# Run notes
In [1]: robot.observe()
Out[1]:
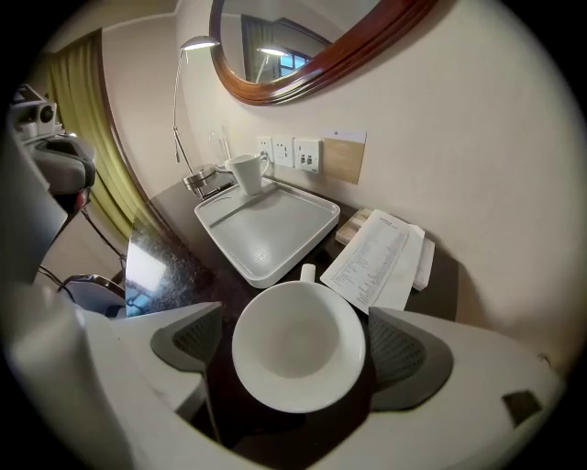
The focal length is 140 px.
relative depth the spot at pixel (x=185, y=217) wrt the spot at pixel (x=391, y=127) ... 17.0cm
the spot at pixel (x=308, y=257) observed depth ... 22.7cm
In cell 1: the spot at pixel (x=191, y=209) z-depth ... 37.5cm
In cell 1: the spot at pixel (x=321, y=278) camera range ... 18.5cm
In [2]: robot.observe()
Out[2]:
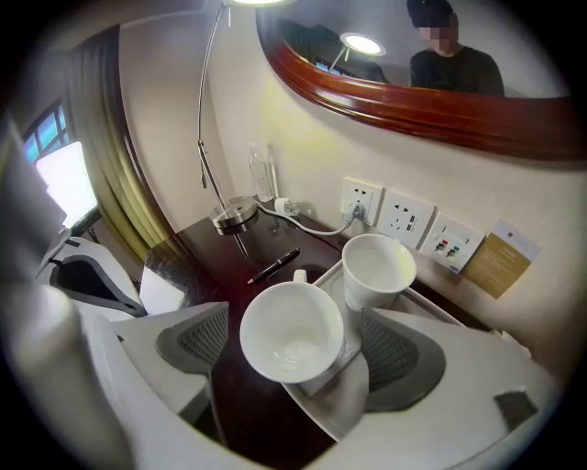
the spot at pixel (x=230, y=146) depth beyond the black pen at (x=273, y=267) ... 43.8cm
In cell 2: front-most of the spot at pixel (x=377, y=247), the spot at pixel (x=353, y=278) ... The spot at pixel (x=353, y=278)
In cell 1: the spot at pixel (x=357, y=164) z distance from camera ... 27.0cm
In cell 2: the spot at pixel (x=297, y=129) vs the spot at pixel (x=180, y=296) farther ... The spot at pixel (x=297, y=129)
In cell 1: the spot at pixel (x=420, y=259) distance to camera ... 18.3cm
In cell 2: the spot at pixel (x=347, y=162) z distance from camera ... 25.8cm
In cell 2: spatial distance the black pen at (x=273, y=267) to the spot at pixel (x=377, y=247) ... 20.0cm
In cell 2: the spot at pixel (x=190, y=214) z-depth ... 90.2cm
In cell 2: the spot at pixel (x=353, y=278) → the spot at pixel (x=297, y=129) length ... 37.8cm
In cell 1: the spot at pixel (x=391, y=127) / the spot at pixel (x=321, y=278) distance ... 29.2cm
